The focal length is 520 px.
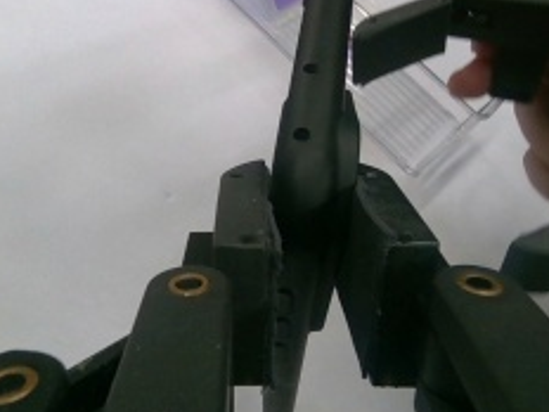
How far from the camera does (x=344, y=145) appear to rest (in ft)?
0.318

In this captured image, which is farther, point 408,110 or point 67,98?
point 408,110

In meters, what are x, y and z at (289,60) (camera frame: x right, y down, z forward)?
(0.012, -0.113, 0.399)

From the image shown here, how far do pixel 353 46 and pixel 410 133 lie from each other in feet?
0.769

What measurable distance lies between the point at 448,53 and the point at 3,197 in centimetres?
40.8

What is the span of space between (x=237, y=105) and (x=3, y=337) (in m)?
0.207

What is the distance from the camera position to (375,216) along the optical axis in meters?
0.085

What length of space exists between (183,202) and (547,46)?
19.7cm

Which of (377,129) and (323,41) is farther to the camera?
(377,129)

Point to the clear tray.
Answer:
[410,110]

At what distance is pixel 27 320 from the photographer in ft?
0.774

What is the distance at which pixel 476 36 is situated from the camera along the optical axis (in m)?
0.198

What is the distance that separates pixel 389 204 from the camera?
3.51 inches

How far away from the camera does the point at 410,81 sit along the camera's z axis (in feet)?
1.459

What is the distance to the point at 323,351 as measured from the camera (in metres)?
0.290

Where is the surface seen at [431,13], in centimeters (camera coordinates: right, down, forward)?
(5.8, -7.1, 19.2)

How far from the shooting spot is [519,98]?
21.4cm

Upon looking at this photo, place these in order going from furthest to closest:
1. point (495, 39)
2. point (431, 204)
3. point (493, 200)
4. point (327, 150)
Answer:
1. point (493, 200)
2. point (431, 204)
3. point (495, 39)
4. point (327, 150)

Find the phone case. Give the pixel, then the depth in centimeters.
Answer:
[315, 107], 9.7 centimeters
